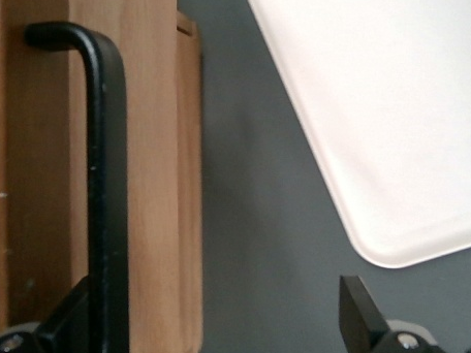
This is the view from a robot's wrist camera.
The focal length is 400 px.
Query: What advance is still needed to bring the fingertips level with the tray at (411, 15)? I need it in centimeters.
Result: around 21.1cm
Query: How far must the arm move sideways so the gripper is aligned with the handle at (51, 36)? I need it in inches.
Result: 2.3in left
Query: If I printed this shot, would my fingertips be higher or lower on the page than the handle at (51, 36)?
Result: lower
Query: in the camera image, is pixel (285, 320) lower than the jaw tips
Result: yes
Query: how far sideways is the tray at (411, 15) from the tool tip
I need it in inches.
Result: 6.1in right
